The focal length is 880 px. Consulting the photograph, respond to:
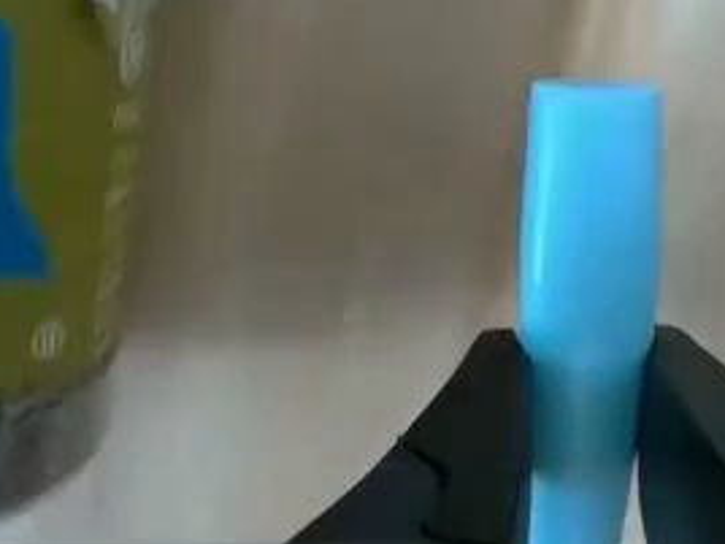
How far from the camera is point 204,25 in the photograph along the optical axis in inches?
4.51

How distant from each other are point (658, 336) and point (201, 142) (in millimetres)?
64

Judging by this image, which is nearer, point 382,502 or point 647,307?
point 382,502

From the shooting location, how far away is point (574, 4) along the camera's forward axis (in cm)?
10.6

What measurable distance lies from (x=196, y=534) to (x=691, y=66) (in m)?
0.10

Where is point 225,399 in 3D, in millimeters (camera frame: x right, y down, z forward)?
(-19, 18, 134)

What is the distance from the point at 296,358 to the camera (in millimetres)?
130

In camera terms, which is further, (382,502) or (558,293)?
(558,293)

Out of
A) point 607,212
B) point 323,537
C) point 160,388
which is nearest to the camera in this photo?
point 323,537

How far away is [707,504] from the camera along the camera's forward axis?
0.233 feet

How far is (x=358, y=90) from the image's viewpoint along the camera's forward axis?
0.12 meters

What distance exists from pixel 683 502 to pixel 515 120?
0.179ft

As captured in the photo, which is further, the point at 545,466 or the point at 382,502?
the point at 545,466

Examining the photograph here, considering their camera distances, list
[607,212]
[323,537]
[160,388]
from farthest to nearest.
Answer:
[160,388] > [607,212] > [323,537]

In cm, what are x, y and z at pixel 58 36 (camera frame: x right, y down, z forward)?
(-2.7, -2.1, 8.1)

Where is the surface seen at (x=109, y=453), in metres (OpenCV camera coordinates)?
(-0.037, 0.027, 0.141)

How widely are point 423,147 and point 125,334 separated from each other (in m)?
0.05

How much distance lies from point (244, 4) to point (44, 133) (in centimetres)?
3.8

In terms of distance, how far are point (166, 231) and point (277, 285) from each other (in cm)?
1.7

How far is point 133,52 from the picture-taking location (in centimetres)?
9.2

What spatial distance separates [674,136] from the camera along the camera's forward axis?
0.11 metres

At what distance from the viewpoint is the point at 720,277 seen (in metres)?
0.12

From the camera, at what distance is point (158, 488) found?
0.14 metres
